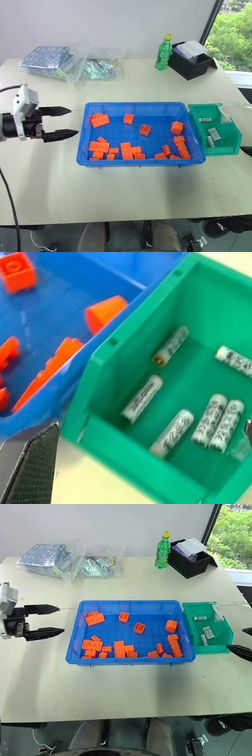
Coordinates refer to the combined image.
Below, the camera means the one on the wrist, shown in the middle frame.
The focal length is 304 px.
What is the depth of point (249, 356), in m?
0.28
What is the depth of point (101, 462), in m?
0.23
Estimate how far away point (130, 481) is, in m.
0.22
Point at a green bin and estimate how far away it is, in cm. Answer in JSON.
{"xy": [117, 450], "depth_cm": 21.6}
